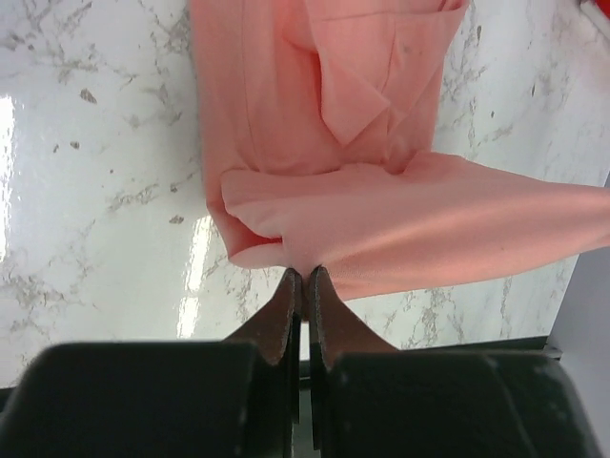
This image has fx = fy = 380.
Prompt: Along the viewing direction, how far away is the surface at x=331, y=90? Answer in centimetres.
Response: 31.9 centimetres

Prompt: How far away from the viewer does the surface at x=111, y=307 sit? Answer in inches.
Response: 11.5 inches

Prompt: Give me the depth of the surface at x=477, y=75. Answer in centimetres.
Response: 41.7 centimetres

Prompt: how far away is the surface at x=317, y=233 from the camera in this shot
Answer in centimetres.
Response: 14.9 centimetres

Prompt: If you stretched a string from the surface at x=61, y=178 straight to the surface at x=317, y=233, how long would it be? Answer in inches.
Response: 8.1 inches

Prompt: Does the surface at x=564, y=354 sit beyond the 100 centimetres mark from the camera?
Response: nope

